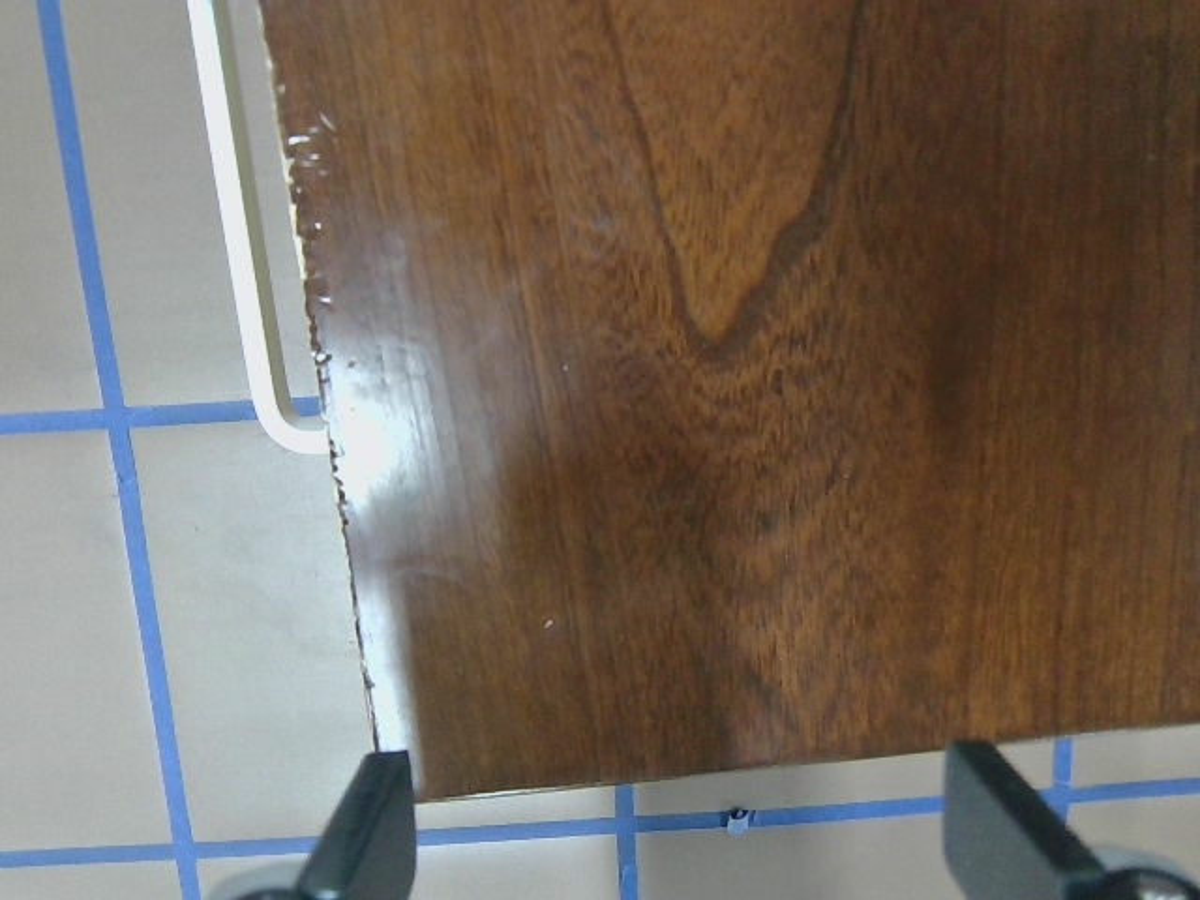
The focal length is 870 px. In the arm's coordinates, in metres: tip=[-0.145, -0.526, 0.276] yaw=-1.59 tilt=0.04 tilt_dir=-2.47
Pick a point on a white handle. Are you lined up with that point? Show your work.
White handle: pixel (282, 420)
Spot straight below the gripper: (646, 629)
Gap right in the image ≈ -0.110 m
Gap up in the image ≈ 0.054 m
Image right, in the arm's axes = (cos(yaw), sin(yaw)) = (cos(-1.59), sin(-1.59)) = (-0.019, -1.000)
Image up, in the arm's axes = (-sin(yaw), cos(yaw)) = (1.000, -0.019)
Move = gap right × image right + gap up × image up = -0.110 × (-0.019, -1.000) + 0.054 × (1.000, -0.019) = (0.056, 0.109) m
New position = tip + move = (-0.145, -0.526) + (0.056, 0.109) = (-0.089, -0.417) m
Length of the move = √(0.056² + 0.109²) = 0.123 m
Lined up (within 0.02 m)? 0.123 ≥ 0.02, so no
